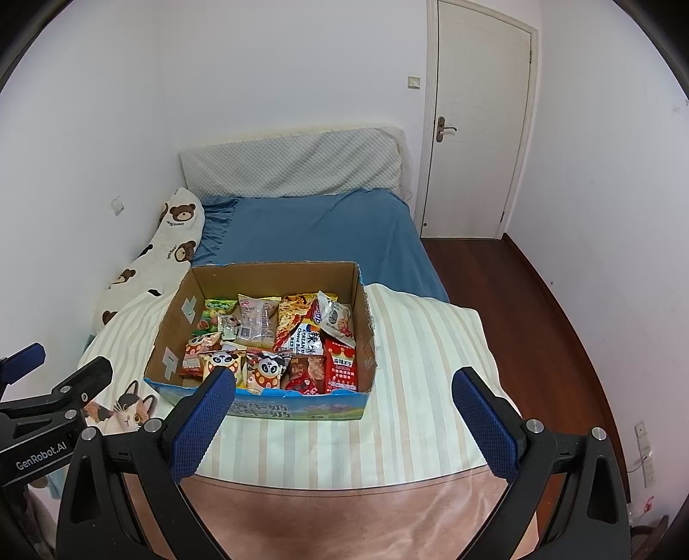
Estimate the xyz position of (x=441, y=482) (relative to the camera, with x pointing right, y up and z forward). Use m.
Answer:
(0.173, -0.317, 0.330)

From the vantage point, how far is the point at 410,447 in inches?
14.83

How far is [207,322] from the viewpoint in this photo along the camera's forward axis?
0.527 m

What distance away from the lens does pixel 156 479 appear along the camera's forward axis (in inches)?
1.67

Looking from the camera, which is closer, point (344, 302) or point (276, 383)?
point (276, 383)

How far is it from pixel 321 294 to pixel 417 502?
0.435m

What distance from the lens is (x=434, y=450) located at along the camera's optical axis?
370 mm

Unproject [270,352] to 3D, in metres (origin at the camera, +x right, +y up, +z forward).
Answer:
(-0.118, -0.110, 0.457)

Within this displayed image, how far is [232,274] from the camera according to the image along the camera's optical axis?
0.539 metres

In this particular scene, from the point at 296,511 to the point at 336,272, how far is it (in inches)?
17.87

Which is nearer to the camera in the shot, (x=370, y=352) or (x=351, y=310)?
(x=370, y=352)

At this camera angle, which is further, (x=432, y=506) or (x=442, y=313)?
(x=442, y=313)

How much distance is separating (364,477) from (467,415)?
358 millimetres

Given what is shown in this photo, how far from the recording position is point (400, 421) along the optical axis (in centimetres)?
41.1

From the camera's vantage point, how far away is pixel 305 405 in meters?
0.360

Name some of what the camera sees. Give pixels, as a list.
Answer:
- closed white door (474, 129)

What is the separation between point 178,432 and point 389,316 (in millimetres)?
543

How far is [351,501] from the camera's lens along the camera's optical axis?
32.1 cm
